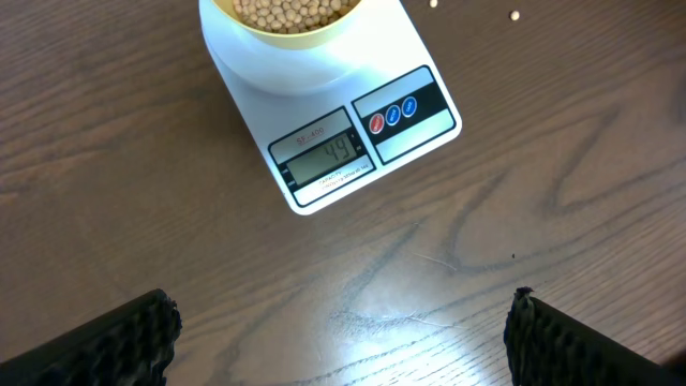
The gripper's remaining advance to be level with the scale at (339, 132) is 192 mm.
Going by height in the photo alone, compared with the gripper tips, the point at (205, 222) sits higher.
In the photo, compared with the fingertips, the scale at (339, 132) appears higher.
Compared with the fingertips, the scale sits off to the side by 5 mm to the left.
